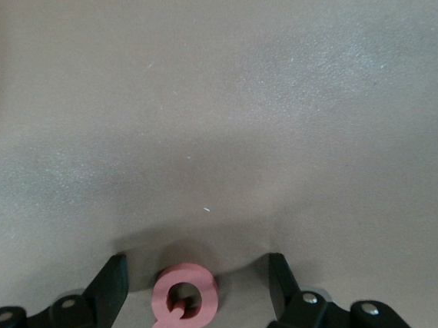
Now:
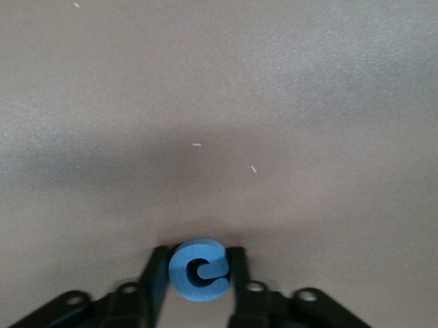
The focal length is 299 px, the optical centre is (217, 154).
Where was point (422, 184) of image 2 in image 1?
out of view
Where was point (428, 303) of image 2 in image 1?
out of view
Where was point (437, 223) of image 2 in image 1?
out of view
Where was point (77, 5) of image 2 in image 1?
[206, 207]
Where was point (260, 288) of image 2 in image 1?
on the gripper
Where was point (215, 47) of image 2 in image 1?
[344, 227]
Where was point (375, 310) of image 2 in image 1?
out of view
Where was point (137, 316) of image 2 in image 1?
on the gripper
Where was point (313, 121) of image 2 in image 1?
out of view
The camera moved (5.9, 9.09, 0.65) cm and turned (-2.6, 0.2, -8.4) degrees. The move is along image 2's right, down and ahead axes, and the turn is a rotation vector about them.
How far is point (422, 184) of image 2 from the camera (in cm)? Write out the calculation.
Same point in image 1: out of view, so can't triangulate
Depth ≈ 15.0 cm
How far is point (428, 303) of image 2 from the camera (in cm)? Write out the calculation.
Same point in image 1: out of view, so can't triangulate
Depth ≈ 15.8 cm
